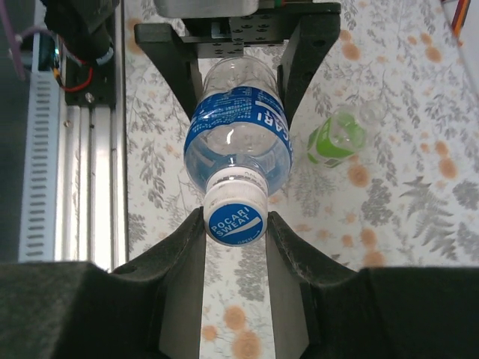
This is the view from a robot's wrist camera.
A shout from the camera bounces off each object. Which of the cap at (x=234, y=217) or the aluminium rail at (x=75, y=188) sends its echo back quicker? the cap
If this photo were rotated a quarter turn clockwise, would the aluminium rail at (x=75, y=188) end up above or below the green-tinted bottle at (x=333, y=137)? above
First claim: the cap at (x=234, y=217) is not nearer the camera than the green-tinted bottle at (x=333, y=137). Second claim: the green-tinted bottle at (x=333, y=137) is not nearer the camera than the cap at (x=234, y=217). Which is mistaken, the first claim or the second claim? the first claim
Within the frame, could more equal-width items be lined up side by side to the left of the green-tinted bottle at (x=333, y=137) than to its right? yes
If the aluminium rail at (x=75, y=188) switched sides relative to the gripper, would it end up on the camera's left? no
Sorting by position in the frame with the lowest in the image listed first, which of the cap at (x=234, y=217) or the green-tinted bottle at (x=333, y=137) comes first? the cap
